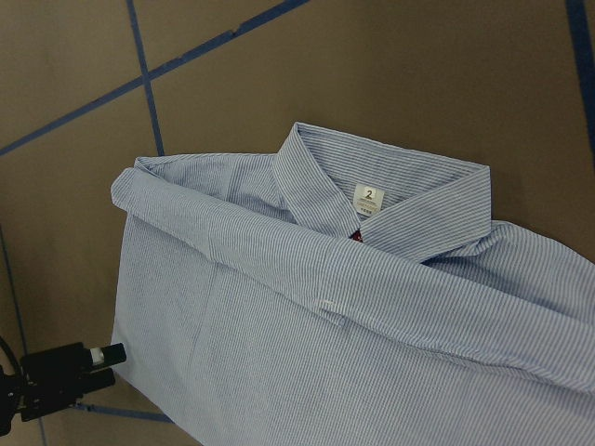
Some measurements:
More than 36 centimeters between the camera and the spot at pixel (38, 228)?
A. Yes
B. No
A
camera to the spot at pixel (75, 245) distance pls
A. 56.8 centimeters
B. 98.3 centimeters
A
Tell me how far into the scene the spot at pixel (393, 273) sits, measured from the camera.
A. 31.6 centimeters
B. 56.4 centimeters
A
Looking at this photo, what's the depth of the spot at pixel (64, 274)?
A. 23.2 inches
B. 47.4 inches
A
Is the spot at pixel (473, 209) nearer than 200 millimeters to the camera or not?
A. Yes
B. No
B
